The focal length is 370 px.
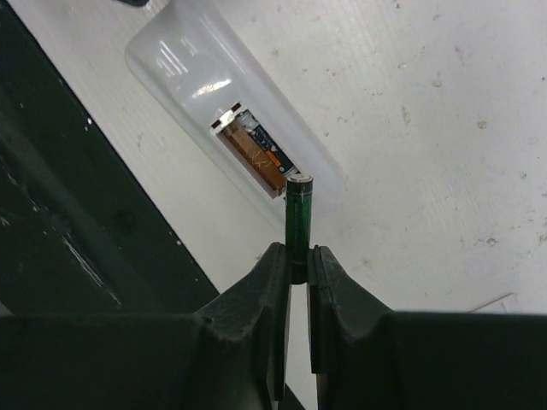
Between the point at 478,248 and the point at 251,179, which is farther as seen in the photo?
the point at 478,248

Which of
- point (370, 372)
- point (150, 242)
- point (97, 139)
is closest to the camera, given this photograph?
point (370, 372)

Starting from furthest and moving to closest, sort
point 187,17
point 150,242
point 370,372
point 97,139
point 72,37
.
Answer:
point 150,242
point 97,139
point 72,37
point 187,17
point 370,372

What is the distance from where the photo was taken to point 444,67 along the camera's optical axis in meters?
0.191

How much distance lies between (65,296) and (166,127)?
0.140 metres

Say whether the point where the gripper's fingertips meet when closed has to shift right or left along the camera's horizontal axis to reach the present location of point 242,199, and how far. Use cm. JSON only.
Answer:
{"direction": "left", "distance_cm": 2.9}

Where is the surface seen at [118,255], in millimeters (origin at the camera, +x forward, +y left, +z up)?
(248, 99, -33)

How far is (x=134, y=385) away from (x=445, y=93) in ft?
0.690

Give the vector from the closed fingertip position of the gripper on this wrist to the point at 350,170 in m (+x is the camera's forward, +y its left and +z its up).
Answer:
(0.067, -0.036, 0.038)

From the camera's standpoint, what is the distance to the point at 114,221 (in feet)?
0.783

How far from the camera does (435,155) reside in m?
0.209

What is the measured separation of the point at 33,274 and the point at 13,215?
0.042m

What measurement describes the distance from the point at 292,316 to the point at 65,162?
0.172 metres

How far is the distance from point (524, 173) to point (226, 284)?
20.0cm

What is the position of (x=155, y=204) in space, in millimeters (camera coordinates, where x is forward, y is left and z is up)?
(232, 71, 0)

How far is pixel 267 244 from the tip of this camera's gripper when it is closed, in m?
0.091

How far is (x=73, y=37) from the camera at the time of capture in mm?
199

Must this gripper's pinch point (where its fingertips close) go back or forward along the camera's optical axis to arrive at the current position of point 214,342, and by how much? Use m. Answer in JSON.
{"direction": "back", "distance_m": 0.107}

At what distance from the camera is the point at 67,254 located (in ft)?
0.812

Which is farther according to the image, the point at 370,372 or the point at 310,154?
the point at 310,154

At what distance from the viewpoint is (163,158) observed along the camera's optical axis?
8.69 inches

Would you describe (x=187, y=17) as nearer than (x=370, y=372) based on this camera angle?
No

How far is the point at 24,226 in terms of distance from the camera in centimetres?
24.2

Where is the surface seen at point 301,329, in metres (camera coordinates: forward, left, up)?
(0.263, -0.020, -0.088)

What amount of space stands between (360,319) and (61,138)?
0.211m

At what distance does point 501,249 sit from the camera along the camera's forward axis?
0.229 m

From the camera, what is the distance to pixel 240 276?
24.9 cm
